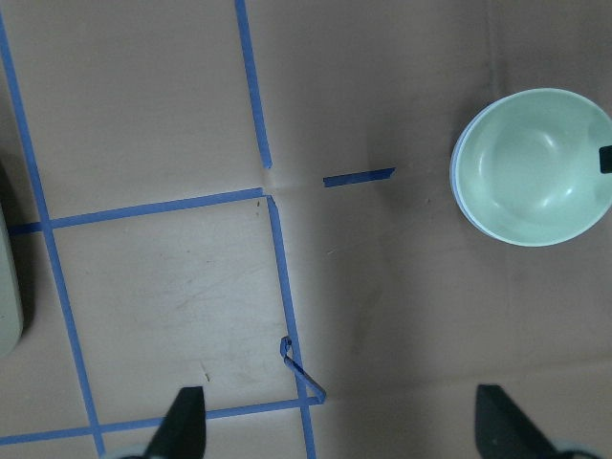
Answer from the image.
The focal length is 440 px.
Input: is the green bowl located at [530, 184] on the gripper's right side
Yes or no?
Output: Yes
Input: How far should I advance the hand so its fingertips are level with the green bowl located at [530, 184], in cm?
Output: Approx. 29.4 centimeters
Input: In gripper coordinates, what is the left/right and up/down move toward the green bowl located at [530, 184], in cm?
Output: Right by 21.1 centimeters and up by 7.4 centimeters
